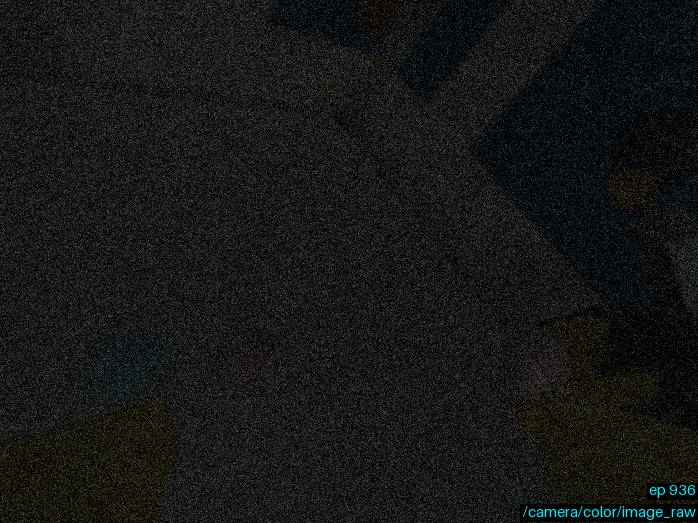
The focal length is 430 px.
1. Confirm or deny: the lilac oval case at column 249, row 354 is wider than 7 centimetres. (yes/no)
No
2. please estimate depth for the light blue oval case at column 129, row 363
About 31.1 centimetres
